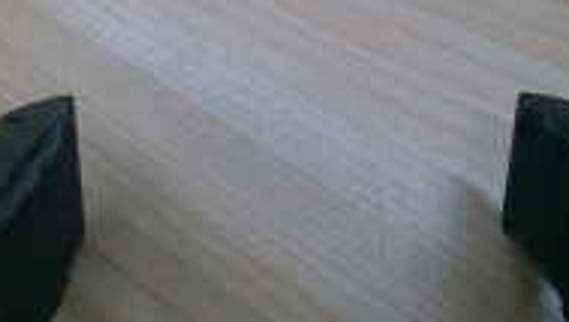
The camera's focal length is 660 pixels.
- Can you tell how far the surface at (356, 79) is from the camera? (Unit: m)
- Roughly 0.119 m
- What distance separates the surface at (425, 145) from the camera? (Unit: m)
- Roughly 0.114 m
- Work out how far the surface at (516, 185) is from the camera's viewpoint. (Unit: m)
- Roughly 0.090 m
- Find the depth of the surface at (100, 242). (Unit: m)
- Roughly 0.104 m
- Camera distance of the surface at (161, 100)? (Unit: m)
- Roughly 0.115 m
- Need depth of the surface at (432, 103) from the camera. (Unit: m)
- Roughly 0.118 m
